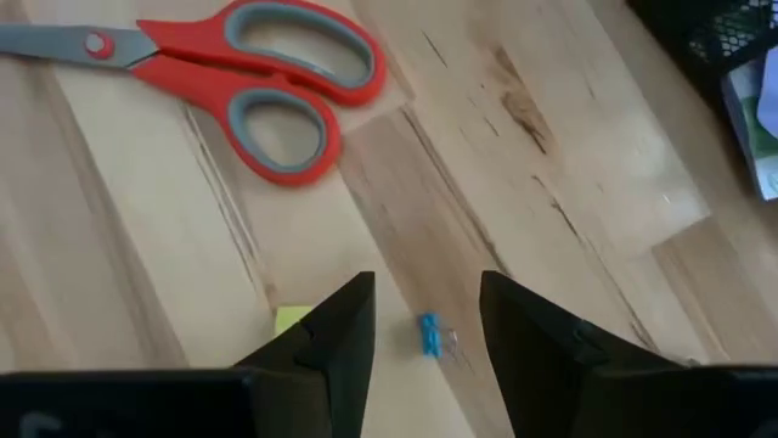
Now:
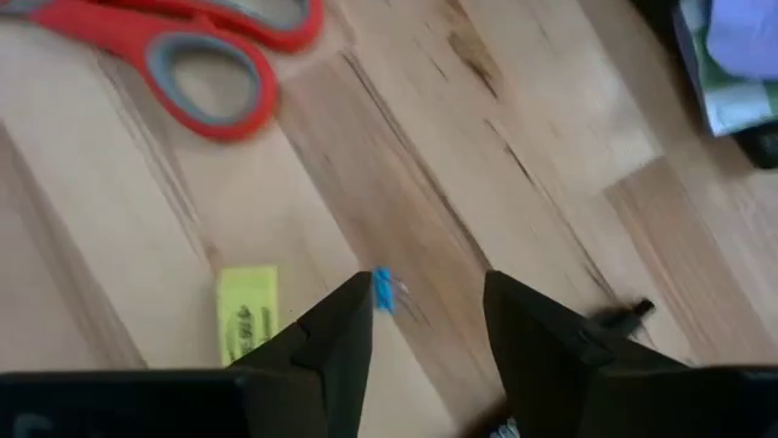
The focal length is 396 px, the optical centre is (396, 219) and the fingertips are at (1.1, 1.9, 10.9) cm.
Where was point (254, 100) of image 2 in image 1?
[320, 151]
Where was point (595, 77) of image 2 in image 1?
[642, 138]
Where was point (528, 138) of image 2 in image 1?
[575, 194]
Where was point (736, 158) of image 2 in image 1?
out of view
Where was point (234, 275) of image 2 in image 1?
[289, 312]
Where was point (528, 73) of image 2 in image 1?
[577, 132]
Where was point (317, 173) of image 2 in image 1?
[372, 219]
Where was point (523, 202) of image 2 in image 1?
[569, 257]
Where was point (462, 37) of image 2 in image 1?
[515, 97]
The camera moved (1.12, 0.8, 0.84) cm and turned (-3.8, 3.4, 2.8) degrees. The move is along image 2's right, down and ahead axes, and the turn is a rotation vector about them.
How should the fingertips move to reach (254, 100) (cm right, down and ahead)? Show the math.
Same point in image 1: (320, 151)
Lens distortion: small
With the camera's turn undone = (320, 151) rotated by (3.8, -3.4, -2.8) degrees = (290, 127)
Parallax in x = 290 - 254 = 36 px
Pixels from centre = 290 - 396 = -106 px
Depth = (focal length · move right - pixels from centre · move ahead) / parallax = (396 · 1.12 - (-106) · 0.84) / 36 = (443.52 - (-89.04)) / 36 = 532.56 / 36 = 14.8 cm
Right of the camera = (x - centre x) · depth / focal length = (254 - 396) · 14.8 / 396 = -5.3 cm
Down from the camera = (y - centre y) · depth / focal length = (100 - 219) · 14.8 / 396 = -4.4 cm
Offset = (right, down, depth) - fingertips = (-5.3, -4.4, 14.8) - (1.1, 1.9, 10.9) = (-6.4, -6.3, 3.9) cm
Would the fingertips close on that exact spot? no
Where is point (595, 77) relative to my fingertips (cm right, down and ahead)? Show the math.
Same point in image 1: (642, 138)
Lens distortion: small
With the camera's turn undone = (642, 138) rotated by (3.8, -3.4, -2.8) degrees = (610, 102)
Parallax in y = 102 - 77 = 25 px
Pixels from centre = 102 - 219 = -117 px
Depth = (focal length · move down - pixels from centre · move ahead) / parallax = (396 · 0.8 - (-117) · 0.84) / 25 = (316.8 - (-98.28)) / 25 = 415.08 / 25 = 16.6 cm
Right of the camera = (x - centre x) · depth / focal length = (595 - 396) · 16.6 / 396 = 8.3 cm
Down from the camera = (y - centre y) · depth / focal length = (77 - 219) · 16.6 / 396 = -6.0 cm
Offset = (right, down, depth) - fingertips = (8.3, -6.0, 16.6) - (1.1, 1.9, 10.9) = (7.2, -7.9, 5.7) cm
Would the fingertips close on that exact spot? no
